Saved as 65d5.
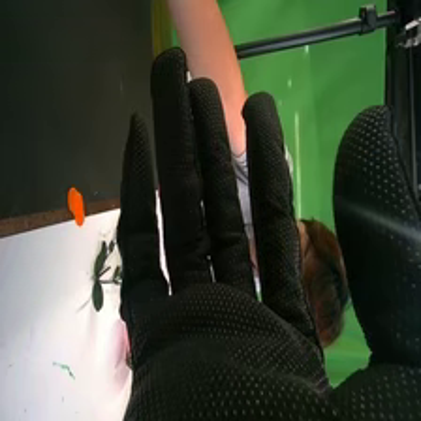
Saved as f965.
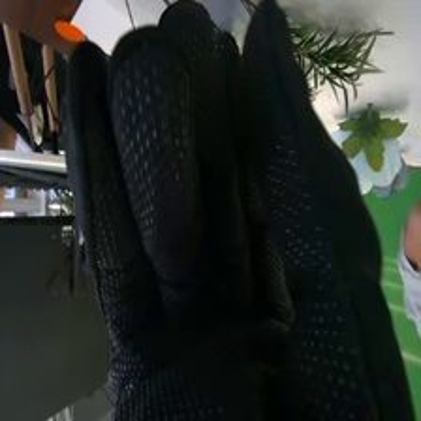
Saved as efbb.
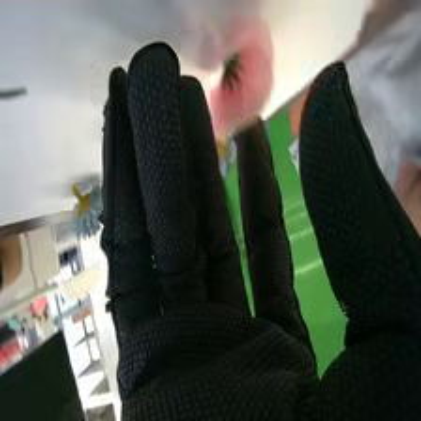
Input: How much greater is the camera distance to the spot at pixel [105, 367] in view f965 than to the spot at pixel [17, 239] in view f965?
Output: Depth difference is 20.4 centimetres.
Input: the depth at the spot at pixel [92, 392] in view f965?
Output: Its depth is about 75.9 centimetres.
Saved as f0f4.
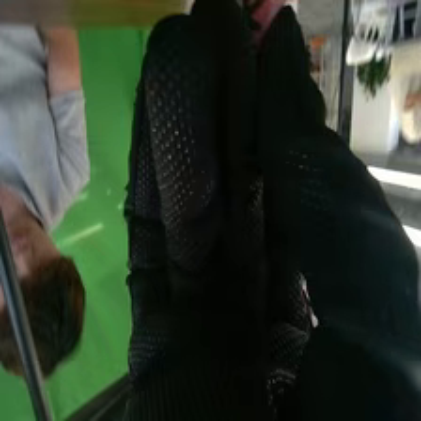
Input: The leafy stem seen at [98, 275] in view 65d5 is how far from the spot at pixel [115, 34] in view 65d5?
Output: Close to 16.9 centimetres.
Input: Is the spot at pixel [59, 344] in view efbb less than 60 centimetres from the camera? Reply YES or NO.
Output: NO
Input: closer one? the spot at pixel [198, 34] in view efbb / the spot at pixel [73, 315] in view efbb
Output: The spot at pixel [198, 34] in view efbb sits closer.
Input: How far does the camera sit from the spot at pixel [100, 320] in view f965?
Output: About 77.7 centimetres.
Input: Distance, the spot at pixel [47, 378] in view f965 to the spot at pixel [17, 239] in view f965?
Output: Best guess: 25.4 centimetres.
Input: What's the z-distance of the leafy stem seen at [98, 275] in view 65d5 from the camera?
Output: Approximately 21.0 centimetres.
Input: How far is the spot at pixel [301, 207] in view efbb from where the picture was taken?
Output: Estimated at 118.8 centimetres.
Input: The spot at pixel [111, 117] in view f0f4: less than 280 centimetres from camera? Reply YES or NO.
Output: YES
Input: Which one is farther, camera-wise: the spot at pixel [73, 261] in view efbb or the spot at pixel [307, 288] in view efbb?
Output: The spot at pixel [73, 261] in view efbb is farther.
